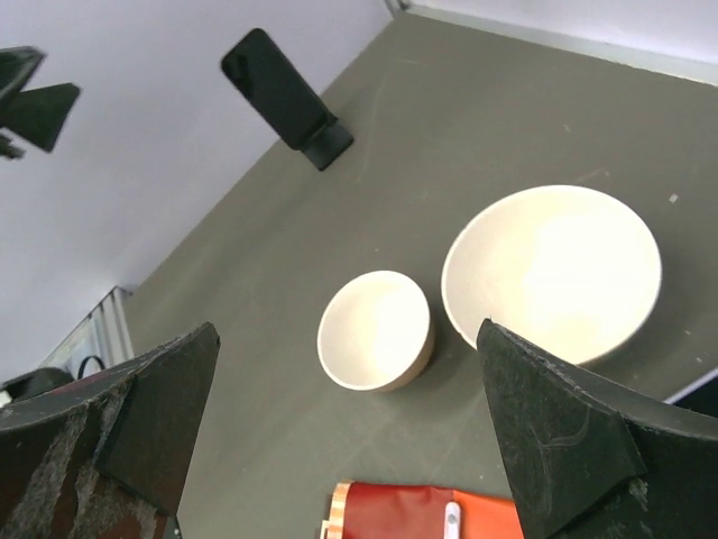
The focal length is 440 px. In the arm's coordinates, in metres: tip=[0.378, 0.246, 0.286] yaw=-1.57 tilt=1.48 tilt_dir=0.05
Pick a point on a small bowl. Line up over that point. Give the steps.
Small bowl: pixel (375, 339)
Spot straight below the gripper: (513, 466)
Offset right in the picture ≈ -0.111 m
Offset up in the picture ≈ 0.129 m
Picture right, in the arm's axes = (cos(yaw), sin(yaw)) = (cos(-1.57), sin(-1.57)) = (0.001, -1.000)
Picture up, in the arm's axes = (-sin(yaw), cos(yaw)) = (1.000, 0.001)
Move = offset right * picture right + offset up * picture up = -0.111 * (0.001, -1.000) + 0.129 * (1.000, 0.001) = (0.129, 0.111) m
Goal = tip + move = (0.378, 0.246) + (0.129, 0.111) = (0.507, 0.357) m
Length of the move = sqrt(0.129^2 + 0.111^2) = 0.170 m
Lined up to begin with (within 0.02 m)? 0.170 >= 0.02, so no
